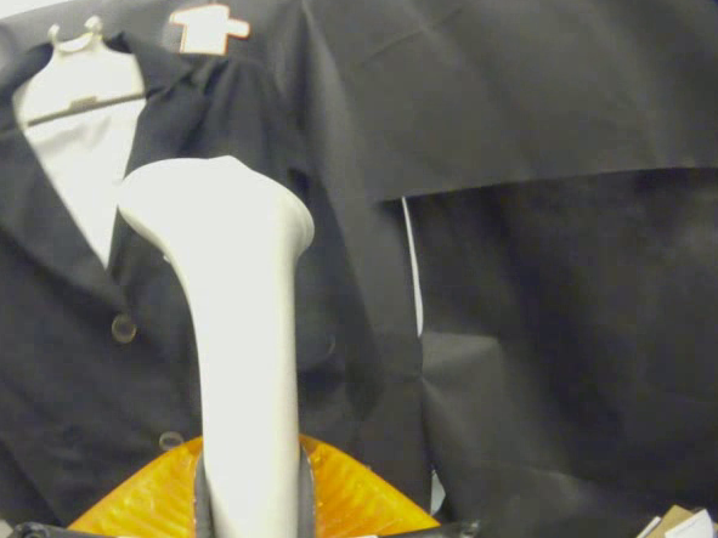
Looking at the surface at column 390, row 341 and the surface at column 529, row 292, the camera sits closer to the surface at column 529, row 292.
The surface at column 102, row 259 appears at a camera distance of 267mm.
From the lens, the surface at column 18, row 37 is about 451mm away.
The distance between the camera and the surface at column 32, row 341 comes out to 221mm.
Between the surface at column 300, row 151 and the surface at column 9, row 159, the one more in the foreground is the surface at column 9, row 159.
